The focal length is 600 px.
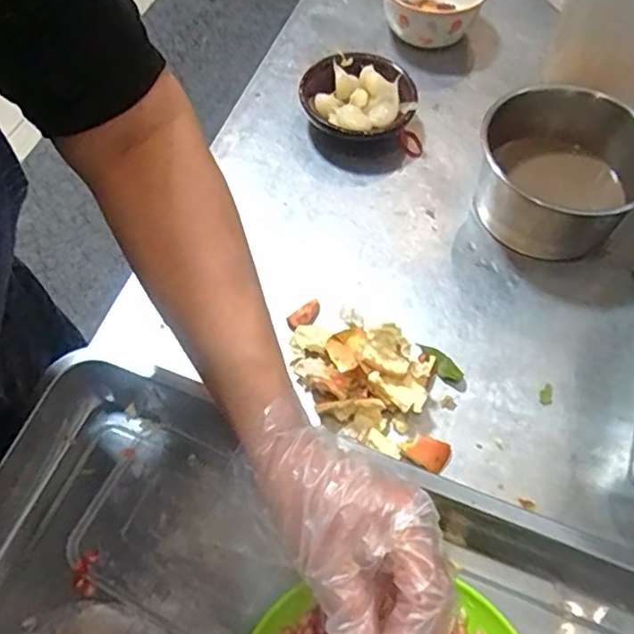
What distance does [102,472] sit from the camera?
17.93 inches

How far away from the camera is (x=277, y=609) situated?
397mm

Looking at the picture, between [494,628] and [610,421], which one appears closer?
[494,628]

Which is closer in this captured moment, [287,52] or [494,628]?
[494,628]

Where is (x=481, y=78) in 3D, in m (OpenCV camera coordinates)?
(0.192, -0.278, 0.697)

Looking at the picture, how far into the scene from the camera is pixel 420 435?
47.9cm

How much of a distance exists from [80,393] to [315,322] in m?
0.20

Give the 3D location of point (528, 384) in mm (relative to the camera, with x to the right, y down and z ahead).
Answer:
(176, 57, 502)

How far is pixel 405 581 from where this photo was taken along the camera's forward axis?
0.29 metres

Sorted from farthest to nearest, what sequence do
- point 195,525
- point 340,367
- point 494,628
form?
point 340,367 > point 195,525 > point 494,628

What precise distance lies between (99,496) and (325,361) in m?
0.20

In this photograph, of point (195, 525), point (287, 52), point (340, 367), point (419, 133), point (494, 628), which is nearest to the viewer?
point (494, 628)

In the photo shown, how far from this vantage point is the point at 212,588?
418 millimetres

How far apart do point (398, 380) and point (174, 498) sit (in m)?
0.19

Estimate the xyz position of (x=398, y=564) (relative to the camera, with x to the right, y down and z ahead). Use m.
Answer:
(0.040, 0.120, 0.296)

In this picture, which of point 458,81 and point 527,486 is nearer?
point 527,486

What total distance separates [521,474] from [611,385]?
111 millimetres

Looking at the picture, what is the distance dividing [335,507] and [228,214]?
0.564 feet

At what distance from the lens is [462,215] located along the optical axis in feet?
1.95

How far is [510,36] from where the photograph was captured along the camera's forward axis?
0.73m

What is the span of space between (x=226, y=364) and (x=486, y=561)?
0.24m

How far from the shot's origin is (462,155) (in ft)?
2.09

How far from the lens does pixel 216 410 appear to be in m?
0.43
